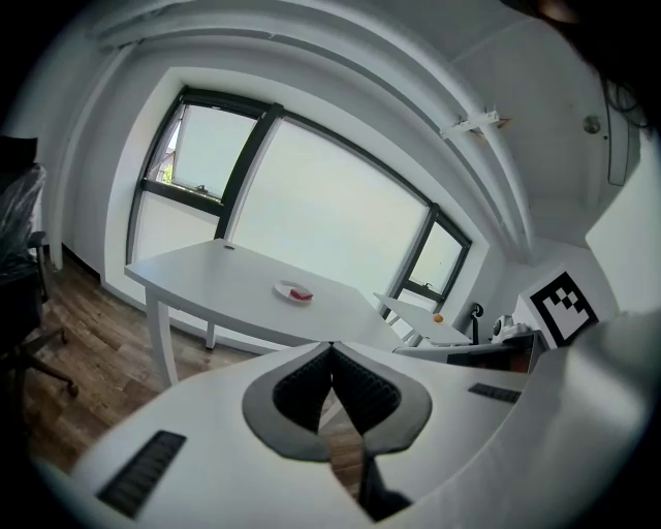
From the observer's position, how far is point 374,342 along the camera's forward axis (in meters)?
0.44

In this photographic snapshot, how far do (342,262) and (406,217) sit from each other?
0.81 meters

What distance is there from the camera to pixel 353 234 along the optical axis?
1.35m

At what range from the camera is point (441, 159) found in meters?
1.00

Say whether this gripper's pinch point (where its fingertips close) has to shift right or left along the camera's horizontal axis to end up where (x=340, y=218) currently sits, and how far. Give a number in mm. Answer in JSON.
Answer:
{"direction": "right", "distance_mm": 72}

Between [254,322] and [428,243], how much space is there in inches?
72.53

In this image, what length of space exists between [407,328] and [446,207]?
56.42 inches

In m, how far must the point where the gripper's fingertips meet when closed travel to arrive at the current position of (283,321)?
0.31

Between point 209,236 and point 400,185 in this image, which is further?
point 400,185

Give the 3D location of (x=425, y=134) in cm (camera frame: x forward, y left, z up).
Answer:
(83.6, -68.7, 95.6)

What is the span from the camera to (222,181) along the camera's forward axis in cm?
100.3

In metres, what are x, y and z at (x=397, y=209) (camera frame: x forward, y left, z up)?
(1.402, -0.644, 0.548)

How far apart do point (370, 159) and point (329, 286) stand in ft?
3.60

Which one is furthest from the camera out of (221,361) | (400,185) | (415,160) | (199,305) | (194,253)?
(400,185)

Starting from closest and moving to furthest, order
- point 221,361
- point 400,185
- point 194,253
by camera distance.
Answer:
point 194,253 → point 221,361 → point 400,185

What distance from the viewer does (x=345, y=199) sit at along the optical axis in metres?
1.26

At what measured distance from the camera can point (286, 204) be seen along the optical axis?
114.9 cm

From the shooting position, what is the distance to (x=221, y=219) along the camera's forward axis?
3.217ft

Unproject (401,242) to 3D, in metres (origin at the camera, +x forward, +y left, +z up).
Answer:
(1.505, -0.718, 0.237)

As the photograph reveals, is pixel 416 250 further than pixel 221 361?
Yes

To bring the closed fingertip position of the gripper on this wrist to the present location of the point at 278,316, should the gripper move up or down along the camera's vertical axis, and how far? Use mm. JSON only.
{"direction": "down", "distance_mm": 83}

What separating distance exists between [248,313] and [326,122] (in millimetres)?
1273

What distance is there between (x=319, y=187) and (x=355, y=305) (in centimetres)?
96.2

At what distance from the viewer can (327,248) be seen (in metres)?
1.32

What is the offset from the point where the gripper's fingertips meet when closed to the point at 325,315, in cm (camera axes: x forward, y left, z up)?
(39.5, 2.5, -11.4)

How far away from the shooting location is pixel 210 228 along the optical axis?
101.1 cm

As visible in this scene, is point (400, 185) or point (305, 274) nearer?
point (305, 274)
